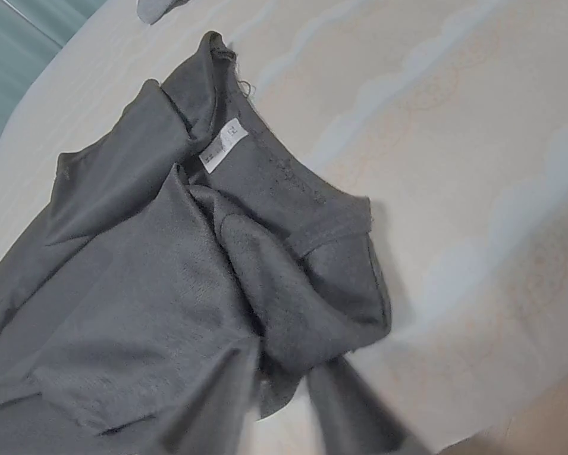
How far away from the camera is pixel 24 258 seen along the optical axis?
25.9cm

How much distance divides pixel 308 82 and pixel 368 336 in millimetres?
125

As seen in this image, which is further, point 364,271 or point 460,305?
point 364,271

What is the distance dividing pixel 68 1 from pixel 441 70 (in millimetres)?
1749

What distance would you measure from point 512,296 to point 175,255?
0.500 feet

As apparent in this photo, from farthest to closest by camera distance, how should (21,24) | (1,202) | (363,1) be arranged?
(21,24), (1,202), (363,1)

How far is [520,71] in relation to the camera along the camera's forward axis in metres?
0.094

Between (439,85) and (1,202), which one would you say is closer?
(439,85)

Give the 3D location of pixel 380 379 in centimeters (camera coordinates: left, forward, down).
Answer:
(-3.1, 9.3, 4.9)

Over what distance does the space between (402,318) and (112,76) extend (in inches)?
16.83

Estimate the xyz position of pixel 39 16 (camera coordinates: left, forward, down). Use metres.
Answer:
(1.214, 1.023, -0.988)

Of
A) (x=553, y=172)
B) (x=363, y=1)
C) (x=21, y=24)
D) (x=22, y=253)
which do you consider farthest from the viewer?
(x=21, y=24)

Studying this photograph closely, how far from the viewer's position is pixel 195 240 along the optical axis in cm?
15.9

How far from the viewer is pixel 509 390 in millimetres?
78

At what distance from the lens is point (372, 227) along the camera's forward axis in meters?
0.112

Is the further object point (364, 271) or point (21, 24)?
point (21, 24)

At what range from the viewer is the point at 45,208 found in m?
0.262

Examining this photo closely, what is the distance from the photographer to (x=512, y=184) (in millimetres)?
88

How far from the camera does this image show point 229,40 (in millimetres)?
215

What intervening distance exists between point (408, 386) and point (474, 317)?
0.030m

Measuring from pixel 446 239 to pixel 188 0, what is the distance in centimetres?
40.2

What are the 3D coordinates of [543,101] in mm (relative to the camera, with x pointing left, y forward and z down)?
(-97, 87, -42)

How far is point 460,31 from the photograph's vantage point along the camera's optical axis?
0.373 feet
